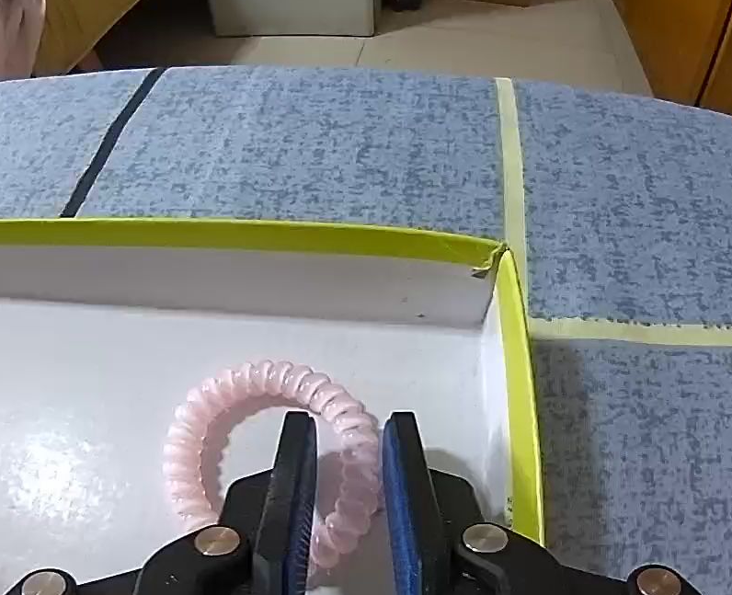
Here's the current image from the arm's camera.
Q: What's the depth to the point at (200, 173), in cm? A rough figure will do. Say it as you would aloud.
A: Nineteen centimetres.
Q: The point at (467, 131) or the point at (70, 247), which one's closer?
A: The point at (70, 247).
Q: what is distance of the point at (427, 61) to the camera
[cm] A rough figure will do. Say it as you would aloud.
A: One hundred fourteen centimetres.
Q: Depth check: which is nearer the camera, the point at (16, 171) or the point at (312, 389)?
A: The point at (312, 389).
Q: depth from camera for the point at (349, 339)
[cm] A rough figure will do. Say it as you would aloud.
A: Fifteen centimetres.
